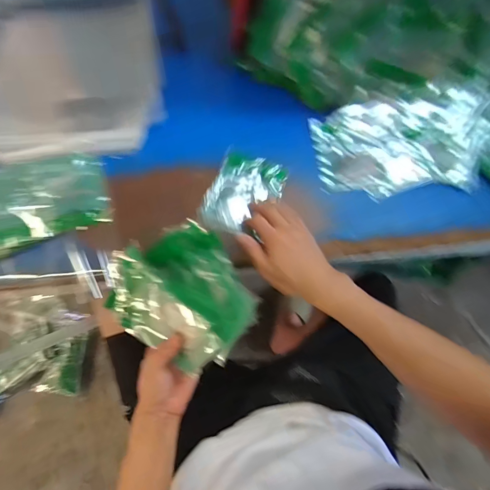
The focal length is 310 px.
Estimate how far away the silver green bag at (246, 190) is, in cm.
50.7
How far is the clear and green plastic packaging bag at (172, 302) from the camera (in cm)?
39.2
